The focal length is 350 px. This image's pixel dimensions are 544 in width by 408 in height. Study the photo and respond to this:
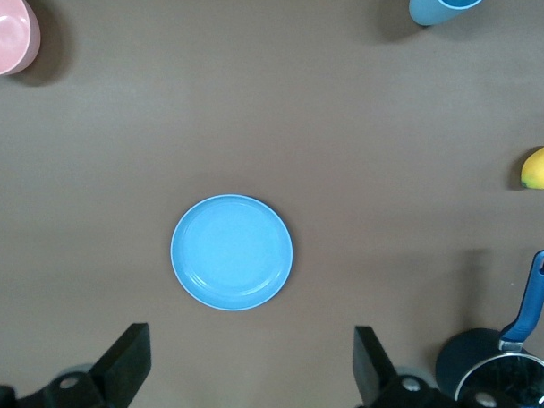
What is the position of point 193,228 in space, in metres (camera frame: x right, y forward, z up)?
(-0.128, 0.571, -0.040)

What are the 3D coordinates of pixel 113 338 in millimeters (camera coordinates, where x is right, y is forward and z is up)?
(-285, 620, -242)

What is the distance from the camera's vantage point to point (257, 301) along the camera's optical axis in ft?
1.898

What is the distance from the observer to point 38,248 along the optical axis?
595mm

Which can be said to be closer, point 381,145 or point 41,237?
point 381,145

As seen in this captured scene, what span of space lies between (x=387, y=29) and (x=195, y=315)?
561mm

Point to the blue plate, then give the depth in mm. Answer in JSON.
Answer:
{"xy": [232, 251], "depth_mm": 578}

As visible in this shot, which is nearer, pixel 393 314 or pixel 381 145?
pixel 381 145

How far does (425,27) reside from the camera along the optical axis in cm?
51.8

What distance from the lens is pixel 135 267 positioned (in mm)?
596

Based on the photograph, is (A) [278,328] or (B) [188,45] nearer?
(B) [188,45]

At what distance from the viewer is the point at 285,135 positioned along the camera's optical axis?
551mm

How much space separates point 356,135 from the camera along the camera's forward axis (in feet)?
1.796

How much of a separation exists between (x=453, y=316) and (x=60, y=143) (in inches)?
28.46

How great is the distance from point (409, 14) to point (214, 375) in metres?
0.683

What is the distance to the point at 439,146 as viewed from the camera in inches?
21.50

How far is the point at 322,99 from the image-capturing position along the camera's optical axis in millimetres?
540

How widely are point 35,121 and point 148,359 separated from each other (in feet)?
1.846
